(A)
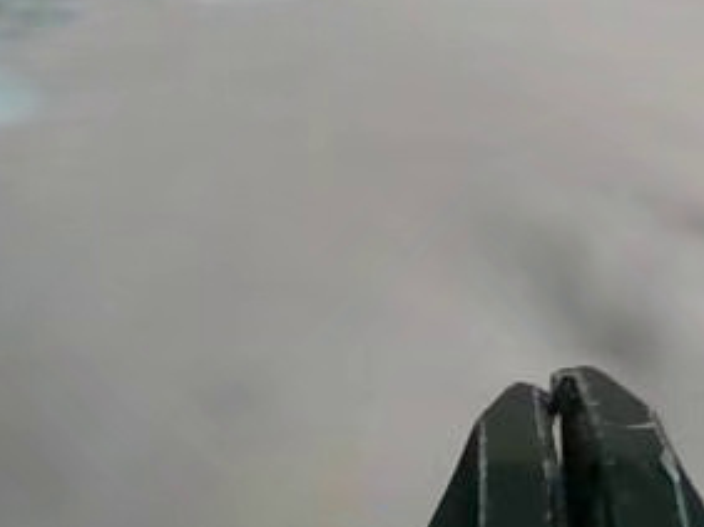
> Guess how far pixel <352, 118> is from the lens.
25.2 centimetres.
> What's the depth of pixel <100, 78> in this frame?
27.7 centimetres.
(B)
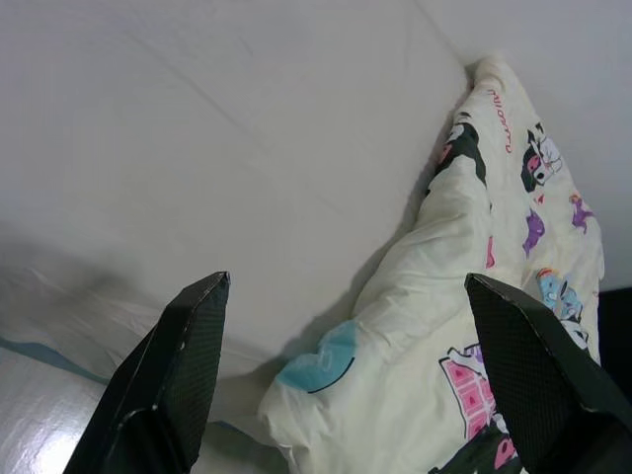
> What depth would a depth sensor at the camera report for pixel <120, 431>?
6.0 centimetres.
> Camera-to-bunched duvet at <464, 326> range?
44.3 centimetres.
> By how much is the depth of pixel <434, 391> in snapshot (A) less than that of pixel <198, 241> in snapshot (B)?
11.5 centimetres.
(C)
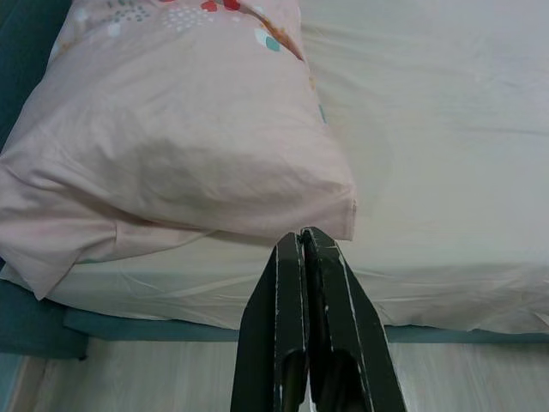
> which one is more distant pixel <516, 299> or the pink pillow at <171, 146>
Pixel <516, 299>.
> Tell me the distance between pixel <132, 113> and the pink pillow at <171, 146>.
5.2 centimetres.
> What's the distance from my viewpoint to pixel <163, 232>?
38.7 centimetres.
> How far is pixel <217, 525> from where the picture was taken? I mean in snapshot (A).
18.3 centimetres.
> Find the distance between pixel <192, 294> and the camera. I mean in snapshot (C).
42.2 centimetres.
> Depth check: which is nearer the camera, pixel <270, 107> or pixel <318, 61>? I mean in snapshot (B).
Pixel <270, 107>.
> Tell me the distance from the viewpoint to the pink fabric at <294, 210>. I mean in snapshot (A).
23.1 centimetres.
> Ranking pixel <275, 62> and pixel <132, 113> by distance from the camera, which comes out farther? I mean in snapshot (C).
Pixel <275, 62>.
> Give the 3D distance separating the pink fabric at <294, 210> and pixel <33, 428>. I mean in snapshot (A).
7.2 centimetres.
